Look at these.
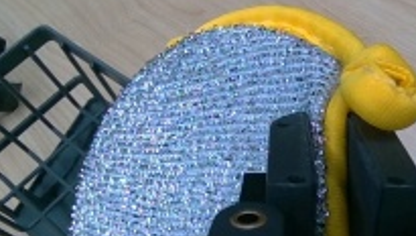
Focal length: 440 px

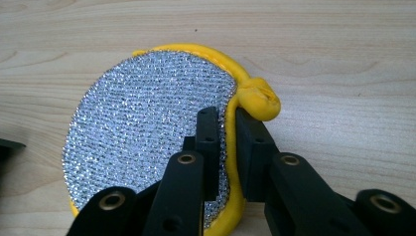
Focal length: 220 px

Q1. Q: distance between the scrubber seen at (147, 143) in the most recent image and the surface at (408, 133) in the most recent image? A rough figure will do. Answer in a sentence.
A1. Going straight from the scrubber seen at (147, 143) in the most recent image to the surface at (408, 133) in the most recent image covers 132 millimeters.

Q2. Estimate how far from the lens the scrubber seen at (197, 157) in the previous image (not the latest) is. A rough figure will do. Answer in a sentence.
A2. The range from the camera to the scrubber seen at (197, 157) in the previous image (not the latest) is 124 millimeters.

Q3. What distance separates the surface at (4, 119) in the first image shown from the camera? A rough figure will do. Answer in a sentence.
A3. The surface at (4, 119) in the first image shown appears at a camera distance of 381 millimeters.

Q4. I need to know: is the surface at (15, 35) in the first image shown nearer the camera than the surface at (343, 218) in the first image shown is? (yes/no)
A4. No.

